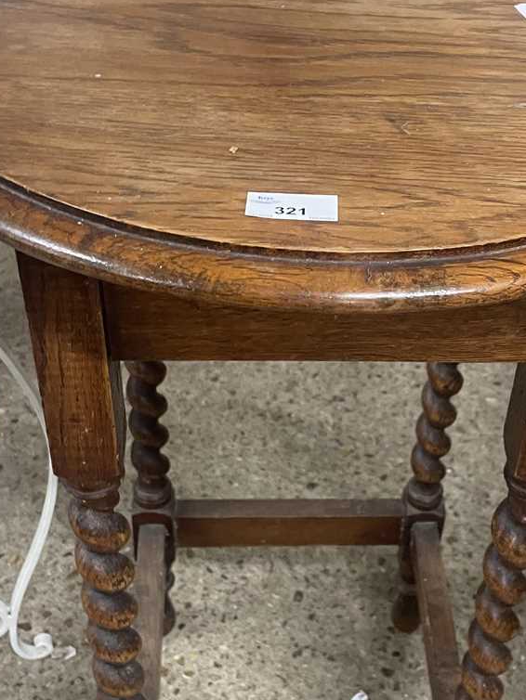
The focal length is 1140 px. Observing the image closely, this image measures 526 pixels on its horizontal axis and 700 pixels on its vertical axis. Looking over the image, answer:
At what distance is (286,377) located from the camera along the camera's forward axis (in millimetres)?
1920

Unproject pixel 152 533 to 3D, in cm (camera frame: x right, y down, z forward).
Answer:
(-13, 22, 139)

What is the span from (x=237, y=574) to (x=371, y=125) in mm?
913

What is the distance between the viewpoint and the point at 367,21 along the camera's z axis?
966 millimetres

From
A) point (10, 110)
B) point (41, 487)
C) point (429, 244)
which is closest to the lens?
point (429, 244)

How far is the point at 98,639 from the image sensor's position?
1033 mm

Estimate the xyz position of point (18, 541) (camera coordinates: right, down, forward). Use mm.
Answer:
(-343, 270, 1636)

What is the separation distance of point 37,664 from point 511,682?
0.60 meters

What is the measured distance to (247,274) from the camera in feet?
2.29

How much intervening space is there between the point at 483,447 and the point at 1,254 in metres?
0.98

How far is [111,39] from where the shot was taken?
3.04 ft

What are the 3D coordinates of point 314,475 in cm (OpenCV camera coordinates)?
(8, 19, 173)

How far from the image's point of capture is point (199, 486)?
5.64 feet

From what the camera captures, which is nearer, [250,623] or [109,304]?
[109,304]

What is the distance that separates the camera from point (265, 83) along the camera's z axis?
2.87ft

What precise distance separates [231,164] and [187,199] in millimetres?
53

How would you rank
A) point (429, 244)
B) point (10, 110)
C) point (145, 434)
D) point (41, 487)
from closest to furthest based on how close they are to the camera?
point (429, 244), point (10, 110), point (145, 434), point (41, 487)

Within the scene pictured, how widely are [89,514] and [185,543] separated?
51 centimetres

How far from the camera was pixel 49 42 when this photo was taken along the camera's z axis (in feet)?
3.01

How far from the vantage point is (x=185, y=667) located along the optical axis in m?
1.48

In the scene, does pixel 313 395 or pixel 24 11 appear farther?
pixel 313 395

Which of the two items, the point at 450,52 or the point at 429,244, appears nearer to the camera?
the point at 429,244

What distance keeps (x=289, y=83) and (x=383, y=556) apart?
0.91 meters
